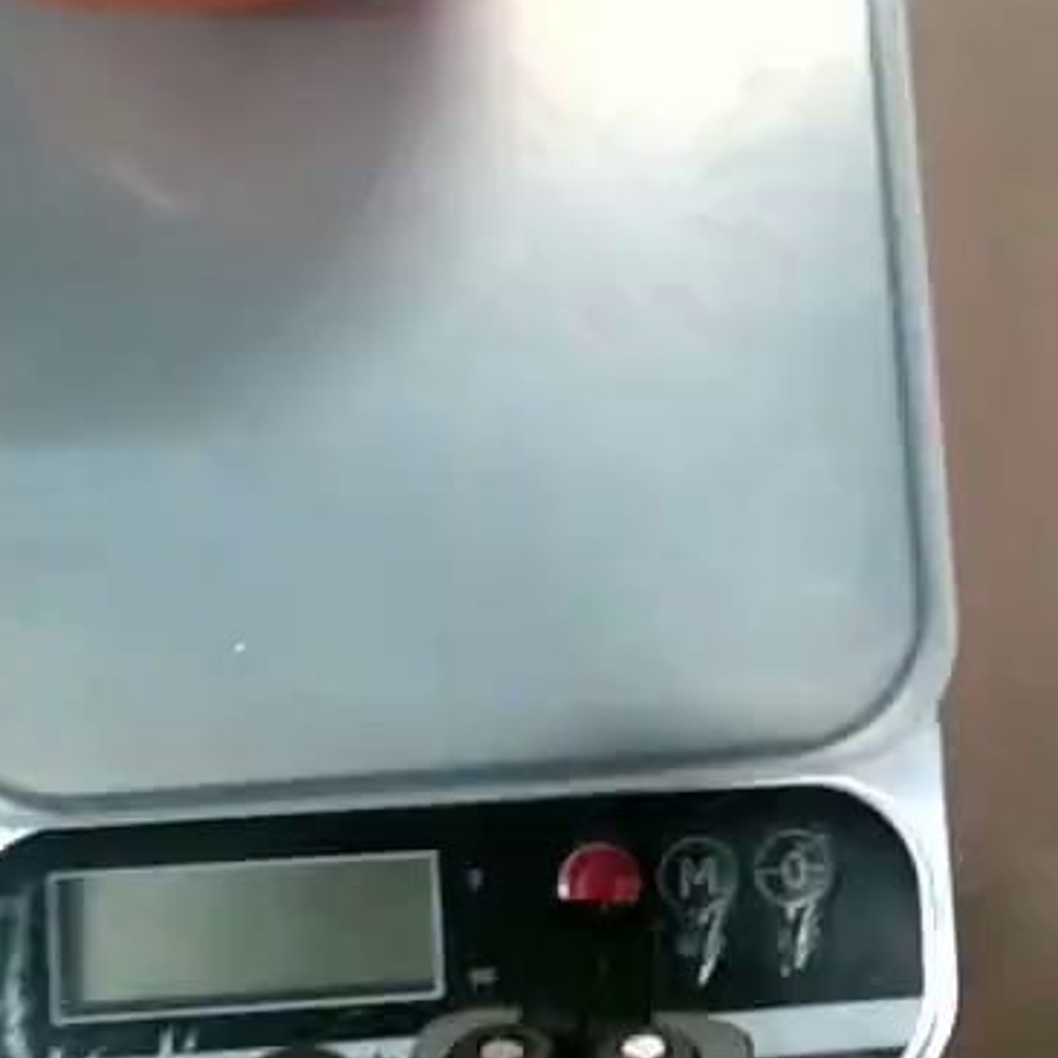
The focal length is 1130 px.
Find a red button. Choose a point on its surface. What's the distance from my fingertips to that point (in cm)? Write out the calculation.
Where the fingertips would meet: pixel (607, 963), depth ≈ 15.6 cm
Red button: pixel (596, 880), depth ≈ 16.3 cm
Forward = object depth - fingertip depth = 16.3 - 15.6 = 0.7 cm
Right of the fingertips ≈ -0.2 cm
Down from the fingertips ≈ -1.0 cm
Distance = sqrt(forward^2 + right^2 + down^2) = sqrt(0.7^2 + (-0.2)^2 + (-1.0)^2) = 1.2 cm
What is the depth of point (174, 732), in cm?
14.4
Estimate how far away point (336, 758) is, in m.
0.146
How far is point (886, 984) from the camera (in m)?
0.167
